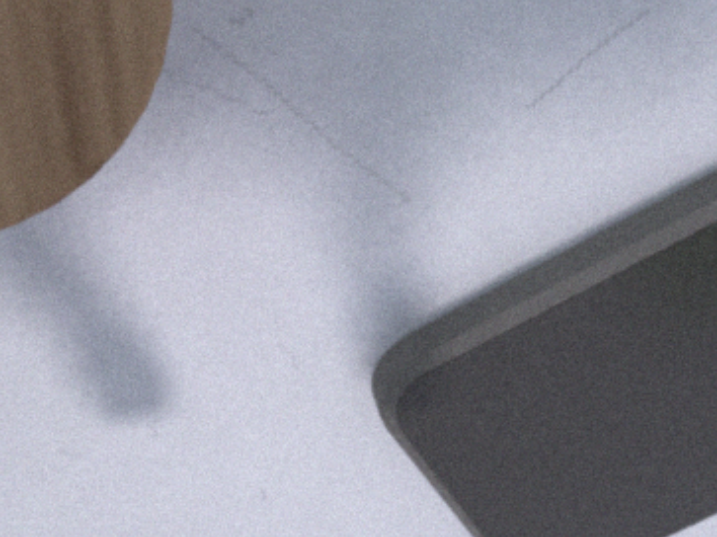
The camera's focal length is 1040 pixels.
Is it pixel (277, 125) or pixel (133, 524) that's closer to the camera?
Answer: pixel (277, 125)
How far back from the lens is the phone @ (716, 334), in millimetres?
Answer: 153mm
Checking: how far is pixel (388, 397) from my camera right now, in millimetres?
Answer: 147mm
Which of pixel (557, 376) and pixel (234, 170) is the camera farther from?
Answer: pixel (557, 376)
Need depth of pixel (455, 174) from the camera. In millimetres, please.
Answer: 134mm
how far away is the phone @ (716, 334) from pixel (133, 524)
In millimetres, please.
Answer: 94mm
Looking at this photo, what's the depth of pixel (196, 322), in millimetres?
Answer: 140mm
